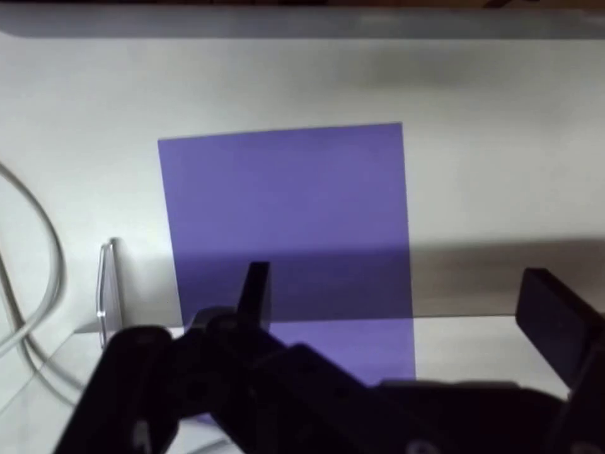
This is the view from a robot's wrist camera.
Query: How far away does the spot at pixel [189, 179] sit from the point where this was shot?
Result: About 48.5 cm
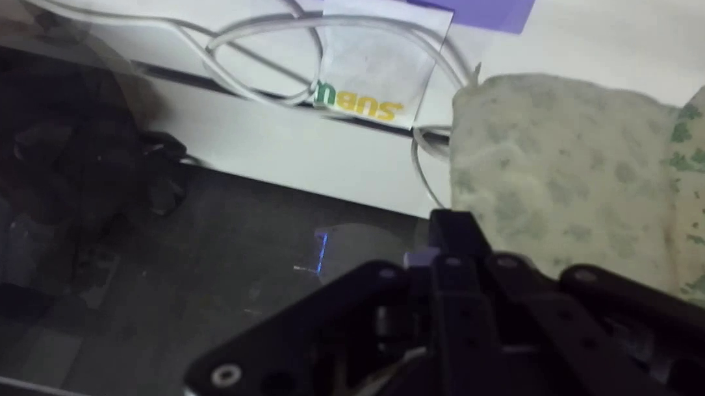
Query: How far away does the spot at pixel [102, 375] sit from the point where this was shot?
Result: About 61.3 cm
